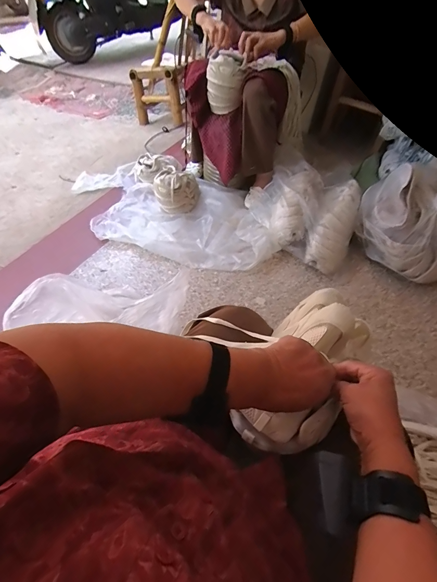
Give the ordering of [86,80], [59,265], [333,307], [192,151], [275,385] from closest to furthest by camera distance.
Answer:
1. [275,385]
2. [333,307]
3. [59,265]
4. [192,151]
5. [86,80]

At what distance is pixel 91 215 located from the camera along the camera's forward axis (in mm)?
1239

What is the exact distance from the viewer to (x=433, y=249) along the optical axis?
1022mm

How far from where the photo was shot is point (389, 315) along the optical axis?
103.4 centimetres

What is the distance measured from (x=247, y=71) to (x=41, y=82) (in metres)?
1.920

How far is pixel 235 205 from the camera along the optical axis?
1282 mm

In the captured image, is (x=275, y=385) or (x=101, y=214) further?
(x=101, y=214)

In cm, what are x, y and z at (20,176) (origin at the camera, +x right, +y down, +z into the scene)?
(-99.6, -57.5, 152.2)

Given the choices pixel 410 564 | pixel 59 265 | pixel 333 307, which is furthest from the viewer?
pixel 59 265

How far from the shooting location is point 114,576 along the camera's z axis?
0.171 m

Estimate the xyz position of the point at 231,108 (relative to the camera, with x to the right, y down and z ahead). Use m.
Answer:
(0.047, -0.640, 1.062)

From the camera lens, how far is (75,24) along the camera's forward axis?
6.479 feet

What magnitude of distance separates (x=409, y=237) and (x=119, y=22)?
229.3 centimetres

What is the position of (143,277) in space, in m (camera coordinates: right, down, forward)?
(-0.267, -0.047, 1.082)

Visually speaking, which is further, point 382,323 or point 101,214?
point 101,214

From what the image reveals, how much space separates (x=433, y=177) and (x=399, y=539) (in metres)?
1.162

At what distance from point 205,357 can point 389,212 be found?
1025 mm

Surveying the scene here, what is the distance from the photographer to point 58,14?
191.3 centimetres

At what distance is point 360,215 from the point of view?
1.146 meters

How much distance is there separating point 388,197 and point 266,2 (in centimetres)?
81.8

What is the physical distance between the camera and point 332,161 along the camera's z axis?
1501 millimetres

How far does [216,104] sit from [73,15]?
1.664 m

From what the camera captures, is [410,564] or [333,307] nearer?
[410,564]
